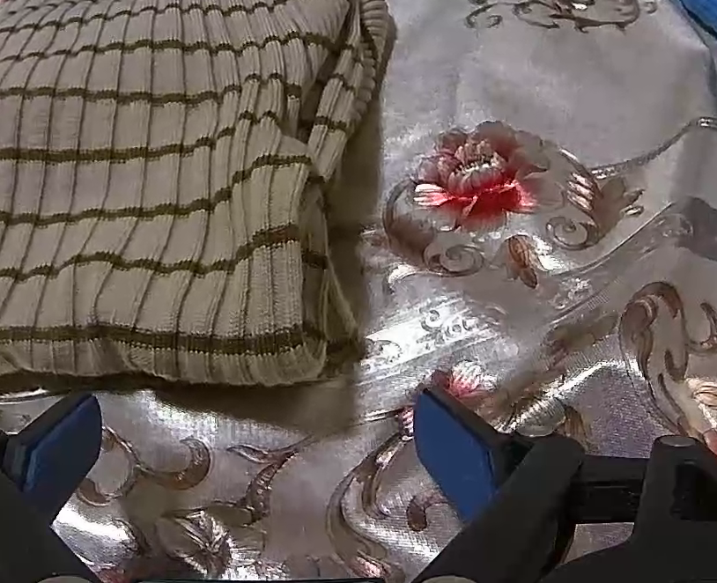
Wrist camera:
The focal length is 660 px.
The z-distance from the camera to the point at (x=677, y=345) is 0.176 metres.
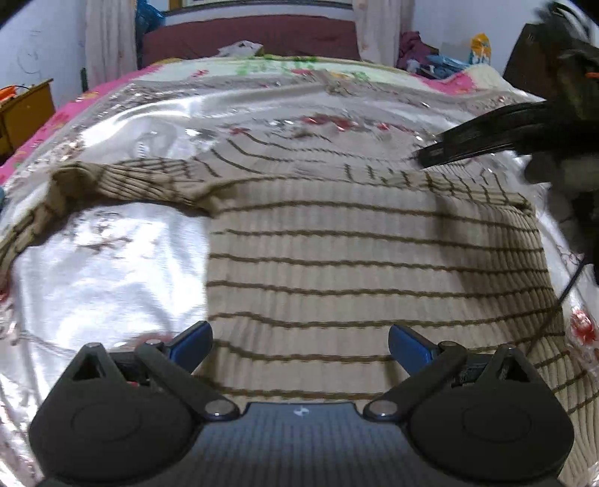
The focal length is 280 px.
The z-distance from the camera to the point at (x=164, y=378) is 0.069 metres.
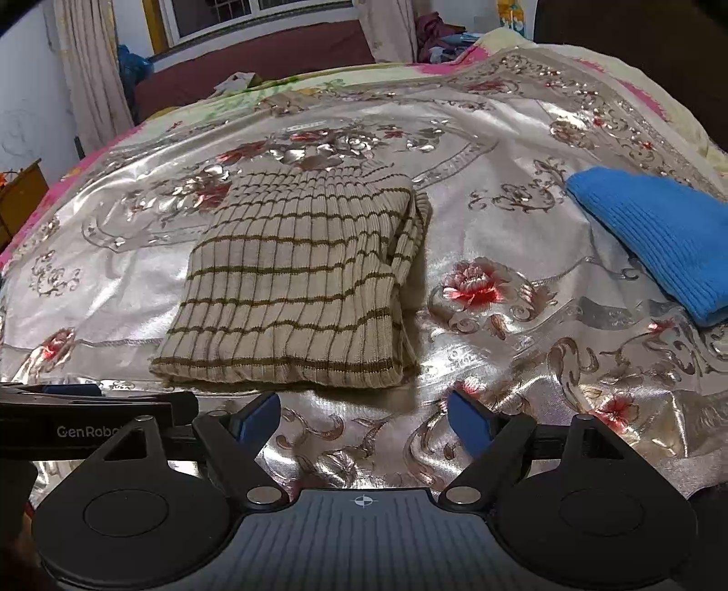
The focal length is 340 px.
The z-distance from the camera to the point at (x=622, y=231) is 0.268 metres.
